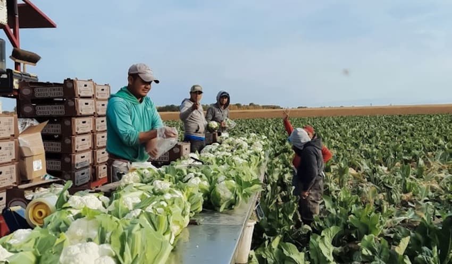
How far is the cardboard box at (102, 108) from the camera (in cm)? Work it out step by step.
Edge pixels: (101, 100), (101, 115)
Physical size ≈ 29.5 cm
Size in the image = 115 - 100 = 15 px
Focal length ≈ 410 px
Distance = focal length × physical size / size in the image = 410 × 29.5 / 15 = 806.3 cm
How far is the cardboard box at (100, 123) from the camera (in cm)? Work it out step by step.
Edge pixels: (100, 116), (100, 131)
Physical size ≈ 28.2 cm
Size in the image = 131 - 116 = 15 px
Distance = focal length × physical size / size in the image = 410 × 28.2 / 15 = 770.8 cm
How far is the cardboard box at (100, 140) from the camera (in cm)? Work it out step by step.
Edge pixels: (100, 131), (100, 148)
Physical size ≈ 30.3 cm
Size in the image = 148 - 131 = 17 px
Distance = focal length × physical size / size in the image = 410 × 30.3 / 17 = 730.8 cm
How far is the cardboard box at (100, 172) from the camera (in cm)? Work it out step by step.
Edge pixels: (98, 164), (98, 180)
Physical size ≈ 29.8 cm
Size in the image = 180 - 164 = 16 px
Distance = focal length × physical size / size in the image = 410 × 29.8 / 16 = 763.6 cm
